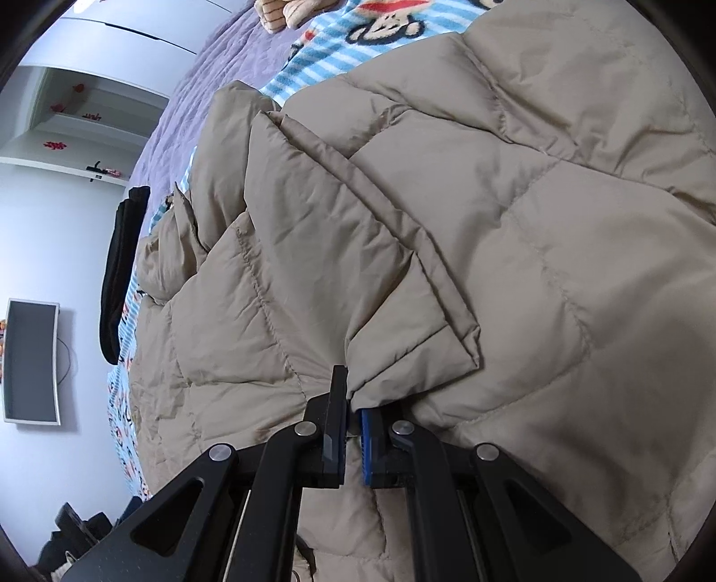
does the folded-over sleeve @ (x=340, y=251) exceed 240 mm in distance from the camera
Nope
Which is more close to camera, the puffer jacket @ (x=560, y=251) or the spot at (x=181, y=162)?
The puffer jacket @ (x=560, y=251)
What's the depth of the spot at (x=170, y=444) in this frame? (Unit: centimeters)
17.9 cm
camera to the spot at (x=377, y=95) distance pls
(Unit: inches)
4.2 in
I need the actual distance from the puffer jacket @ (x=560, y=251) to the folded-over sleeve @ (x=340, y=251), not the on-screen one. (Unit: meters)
0.075 m
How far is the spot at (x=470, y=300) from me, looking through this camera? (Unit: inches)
3.2 in
